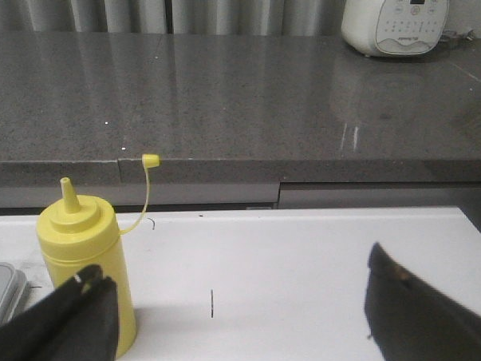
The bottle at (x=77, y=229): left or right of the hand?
left
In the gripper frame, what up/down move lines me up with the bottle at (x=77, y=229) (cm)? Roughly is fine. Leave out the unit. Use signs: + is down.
7
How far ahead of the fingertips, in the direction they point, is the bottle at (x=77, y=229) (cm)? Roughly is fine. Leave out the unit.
17
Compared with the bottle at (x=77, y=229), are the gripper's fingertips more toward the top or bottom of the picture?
bottom
